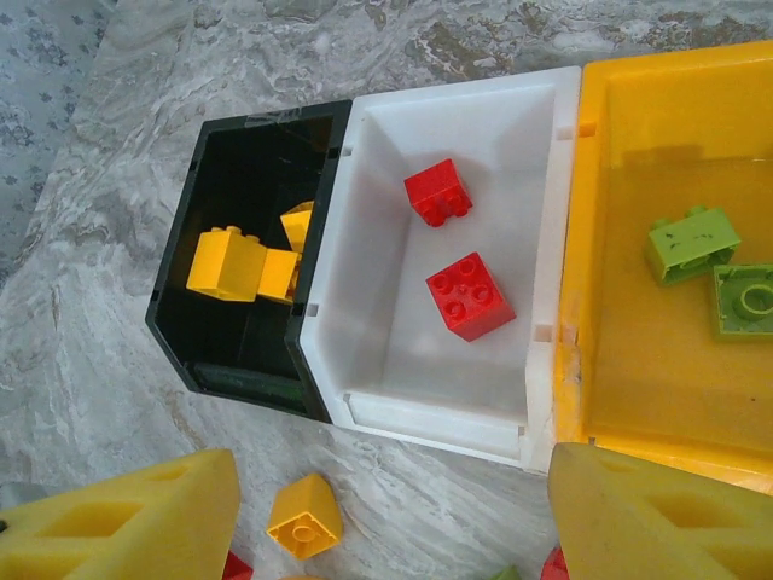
the white plastic bin at (399, 364) offset from the gripper tips along pointing direction: 17.5cm
the white plastic bin at (399, 364) sideways correction: 0.6cm right
